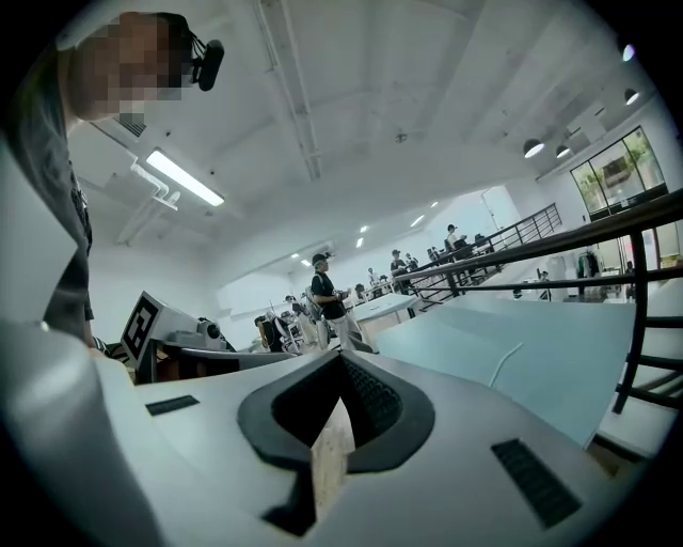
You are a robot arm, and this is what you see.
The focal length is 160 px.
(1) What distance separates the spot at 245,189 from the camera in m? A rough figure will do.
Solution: Approx. 2.5 m
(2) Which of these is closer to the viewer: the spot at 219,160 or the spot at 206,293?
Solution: The spot at 219,160
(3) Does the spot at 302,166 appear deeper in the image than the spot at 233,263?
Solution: No
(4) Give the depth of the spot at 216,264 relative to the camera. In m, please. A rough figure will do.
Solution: Approx. 3.0 m
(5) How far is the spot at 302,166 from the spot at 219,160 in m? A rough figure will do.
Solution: Approx. 1.4 m
